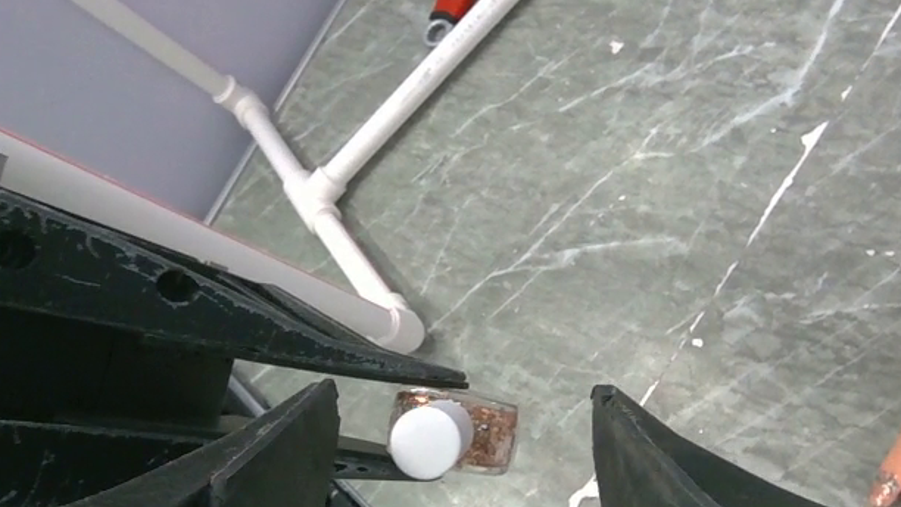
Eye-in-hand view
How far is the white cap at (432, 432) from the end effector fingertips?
Around 13 millimetres.
